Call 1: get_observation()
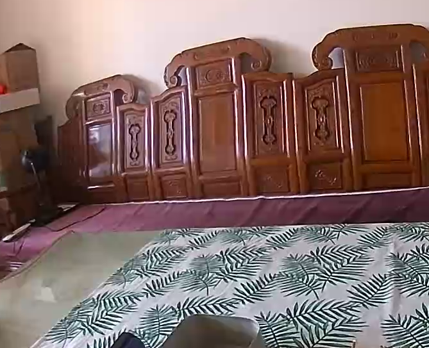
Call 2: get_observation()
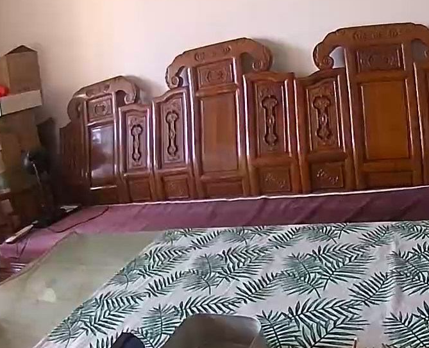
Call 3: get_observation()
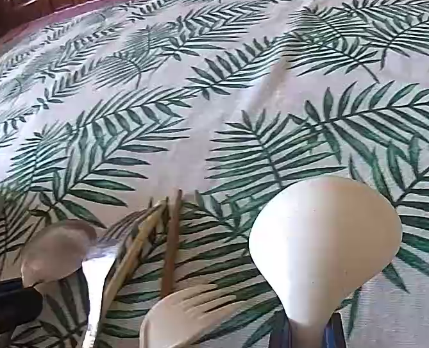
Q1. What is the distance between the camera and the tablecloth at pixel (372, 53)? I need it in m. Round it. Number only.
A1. 0.3

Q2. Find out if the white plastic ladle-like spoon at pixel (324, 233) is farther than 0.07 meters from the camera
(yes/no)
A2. yes

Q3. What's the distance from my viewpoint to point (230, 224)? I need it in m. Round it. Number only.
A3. 0.2

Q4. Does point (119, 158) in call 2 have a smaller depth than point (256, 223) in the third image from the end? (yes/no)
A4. no

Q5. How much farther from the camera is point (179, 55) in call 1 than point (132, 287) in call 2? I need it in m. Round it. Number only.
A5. 1.0

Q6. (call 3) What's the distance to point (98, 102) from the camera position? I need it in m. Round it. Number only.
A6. 0.4

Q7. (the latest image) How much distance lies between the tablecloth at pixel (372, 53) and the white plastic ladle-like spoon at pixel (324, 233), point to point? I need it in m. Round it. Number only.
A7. 0.2

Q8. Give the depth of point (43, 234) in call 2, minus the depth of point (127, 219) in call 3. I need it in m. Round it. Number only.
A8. 1.5

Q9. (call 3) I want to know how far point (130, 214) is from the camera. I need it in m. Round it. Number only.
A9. 0.2

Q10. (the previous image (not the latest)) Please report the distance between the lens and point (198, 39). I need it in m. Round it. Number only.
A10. 1.8

